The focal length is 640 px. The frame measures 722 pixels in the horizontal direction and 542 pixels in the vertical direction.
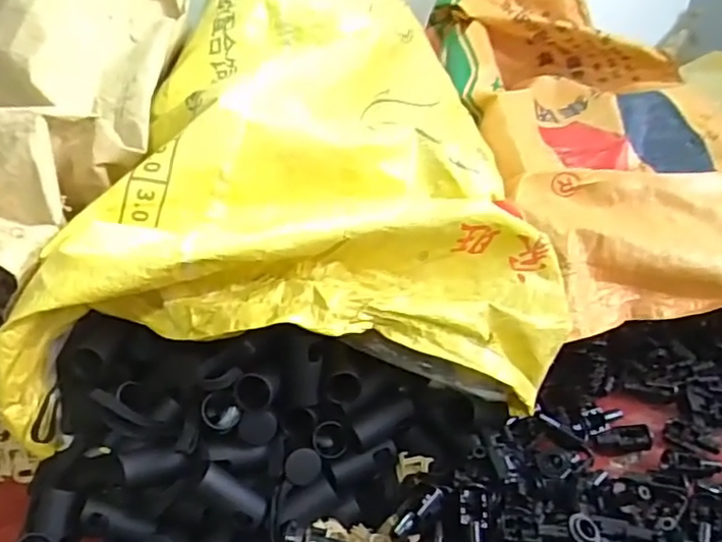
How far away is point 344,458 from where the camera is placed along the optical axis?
536mm

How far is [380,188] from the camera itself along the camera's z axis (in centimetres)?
64.9

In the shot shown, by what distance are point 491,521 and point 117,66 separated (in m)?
0.626

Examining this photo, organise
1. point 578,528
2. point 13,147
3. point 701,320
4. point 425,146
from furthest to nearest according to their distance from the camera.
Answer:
point 701,320 → point 425,146 → point 13,147 → point 578,528

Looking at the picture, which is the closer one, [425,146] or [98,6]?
[425,146]

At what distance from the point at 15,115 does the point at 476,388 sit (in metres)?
0.470

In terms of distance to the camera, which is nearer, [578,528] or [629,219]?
[578,528]

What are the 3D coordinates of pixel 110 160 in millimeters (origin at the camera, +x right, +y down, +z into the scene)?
(-235, -101, 606)

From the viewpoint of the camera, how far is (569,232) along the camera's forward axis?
67.8cm

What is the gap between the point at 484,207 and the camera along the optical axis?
0.529 meters

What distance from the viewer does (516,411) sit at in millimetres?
557

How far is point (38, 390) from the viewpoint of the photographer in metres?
0.533

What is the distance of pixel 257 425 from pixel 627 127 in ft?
1.963

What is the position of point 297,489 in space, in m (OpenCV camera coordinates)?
(-0.051, 0.177, 0.493)

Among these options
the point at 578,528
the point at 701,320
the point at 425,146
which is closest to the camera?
the point at 578,528

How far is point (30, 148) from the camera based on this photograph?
1.805 feet

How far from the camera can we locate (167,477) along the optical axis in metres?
0.481

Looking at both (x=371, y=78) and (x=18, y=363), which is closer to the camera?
(x=18, y=363)

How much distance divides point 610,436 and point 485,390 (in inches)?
6.74

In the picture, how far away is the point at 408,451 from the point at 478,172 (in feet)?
1.029

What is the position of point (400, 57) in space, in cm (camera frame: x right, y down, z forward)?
(4.7, -25.4, 81.5)

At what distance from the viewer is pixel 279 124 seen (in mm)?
605

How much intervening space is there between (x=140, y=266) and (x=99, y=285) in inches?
1.30
